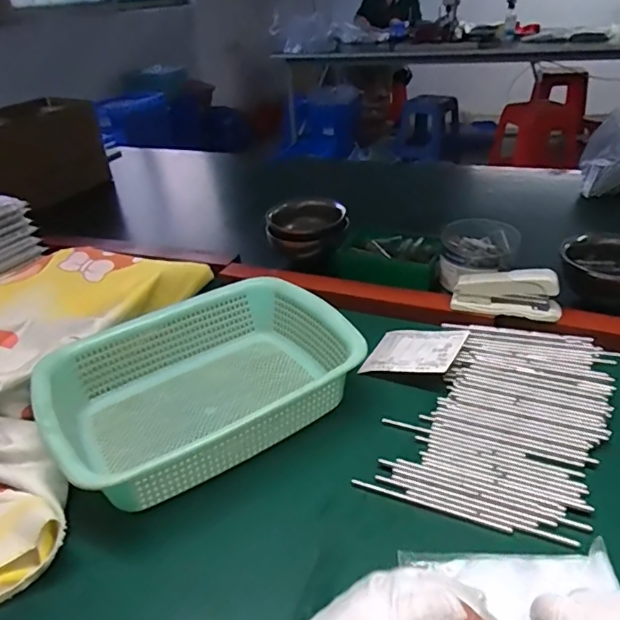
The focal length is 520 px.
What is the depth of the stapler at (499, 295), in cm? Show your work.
Edges: (452, 294), (559, 294)
True span ≈ 12.9 cm
Span in the image = 559 - 452 = 107 px
Depth = focal length * true span / span in the image = 520 * 12.9 / 107 = 62.7 cm
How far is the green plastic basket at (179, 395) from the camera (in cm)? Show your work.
Edges: (51, 454), (346, 319)
True span ≈ 34.0 cm
Span in the image = sqrt((346 - 51)^2 + (454 - 319)^2) = 324 px
Depth = focal length * true span / span in the image = 520 * 34.0 / 324 = 54.6 cm
